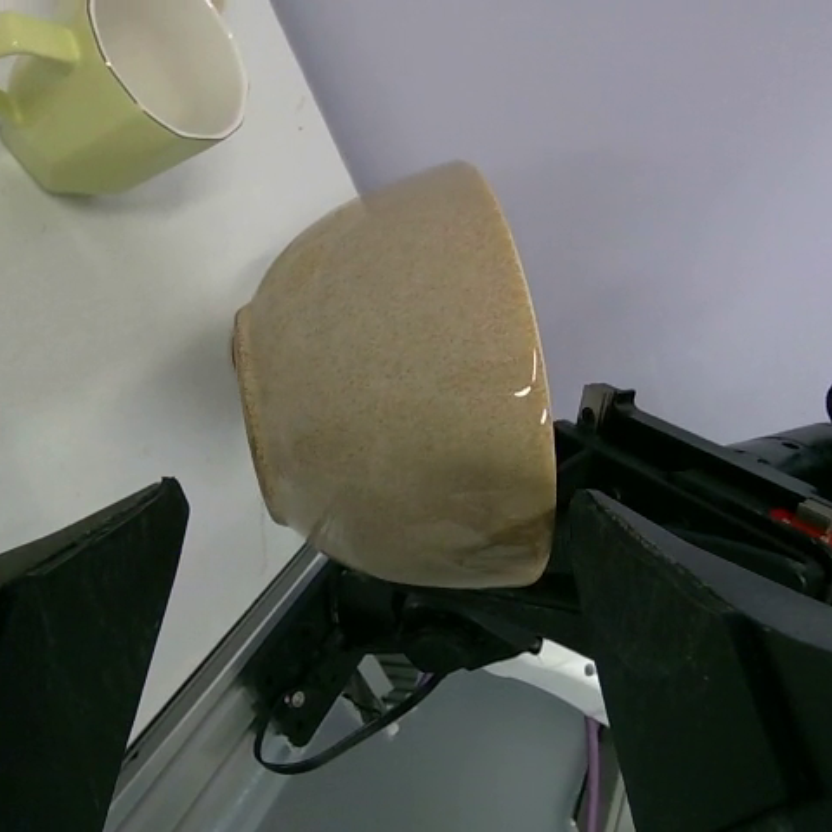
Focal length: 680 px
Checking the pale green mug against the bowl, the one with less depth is the bowl.
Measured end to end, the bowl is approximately 3.9 inches.
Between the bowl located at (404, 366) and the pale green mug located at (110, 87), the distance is 9.0 inches.
